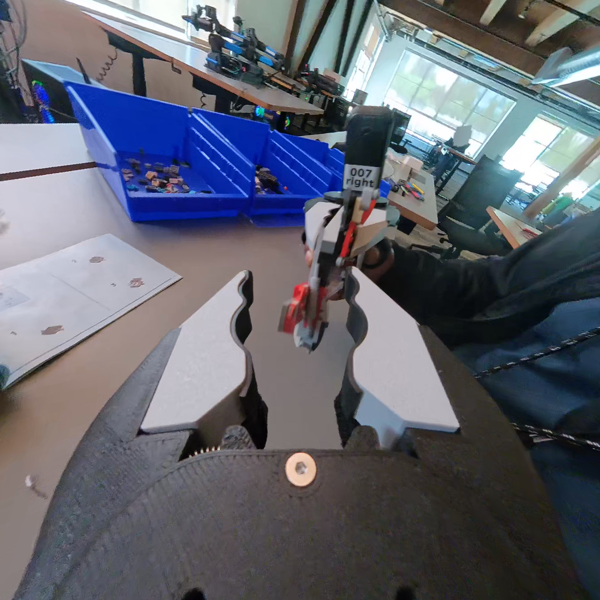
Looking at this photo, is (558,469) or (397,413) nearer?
(397,413)

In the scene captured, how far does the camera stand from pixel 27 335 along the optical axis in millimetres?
232

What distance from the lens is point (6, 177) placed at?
36.9 centimetres

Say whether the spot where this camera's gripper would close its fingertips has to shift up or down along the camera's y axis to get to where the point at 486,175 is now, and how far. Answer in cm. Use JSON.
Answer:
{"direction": "up", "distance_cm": 110.7}

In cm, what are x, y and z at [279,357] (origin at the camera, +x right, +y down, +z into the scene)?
(-2.6, 7.2, 31.3)

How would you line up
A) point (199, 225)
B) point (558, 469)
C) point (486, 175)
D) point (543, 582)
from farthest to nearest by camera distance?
point (486, 175) → point (199, 225) → point (558, 469) → point (543, 582)

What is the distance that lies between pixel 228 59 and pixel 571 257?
2563 mm

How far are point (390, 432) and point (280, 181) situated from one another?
2.421 ft

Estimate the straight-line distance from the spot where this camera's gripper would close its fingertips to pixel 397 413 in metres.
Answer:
0.102

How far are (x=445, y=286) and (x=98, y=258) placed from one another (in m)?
0.462

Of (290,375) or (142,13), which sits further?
(142,13)

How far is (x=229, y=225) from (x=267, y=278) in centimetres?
15.4

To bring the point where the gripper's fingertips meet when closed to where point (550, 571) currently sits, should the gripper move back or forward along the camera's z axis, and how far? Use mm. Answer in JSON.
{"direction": "back", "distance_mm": 111}

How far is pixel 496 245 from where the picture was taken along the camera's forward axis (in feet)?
5.263

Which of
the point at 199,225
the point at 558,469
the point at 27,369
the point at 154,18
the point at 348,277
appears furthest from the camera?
the point at 154,18

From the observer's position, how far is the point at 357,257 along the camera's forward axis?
0.223 m

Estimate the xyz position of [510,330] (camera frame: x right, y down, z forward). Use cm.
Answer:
(24.8, 3.6, 29.7)

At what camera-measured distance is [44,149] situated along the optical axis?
0.447 m

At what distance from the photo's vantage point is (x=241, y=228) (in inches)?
19.22

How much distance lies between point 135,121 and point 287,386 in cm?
61.5

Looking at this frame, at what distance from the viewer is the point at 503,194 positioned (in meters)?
2.315

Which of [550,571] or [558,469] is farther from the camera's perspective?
[558,469]

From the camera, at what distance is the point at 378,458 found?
5.2cm

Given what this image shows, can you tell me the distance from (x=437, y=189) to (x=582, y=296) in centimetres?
494.3

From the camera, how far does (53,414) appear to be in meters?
0.204

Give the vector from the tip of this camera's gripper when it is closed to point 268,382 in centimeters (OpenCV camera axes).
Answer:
(-3.6, 11.0, 13.4)

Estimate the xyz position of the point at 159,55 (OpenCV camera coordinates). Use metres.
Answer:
(-0.941, -1.641, 1.687)
